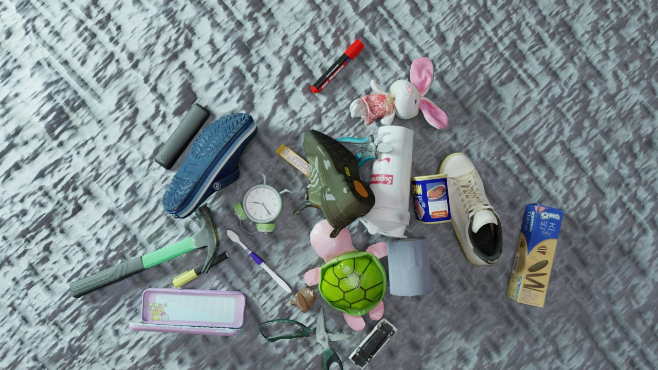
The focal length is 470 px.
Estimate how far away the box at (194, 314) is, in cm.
93.9
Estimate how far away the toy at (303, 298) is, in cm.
94.8
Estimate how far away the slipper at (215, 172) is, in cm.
95.4
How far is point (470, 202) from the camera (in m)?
0.91
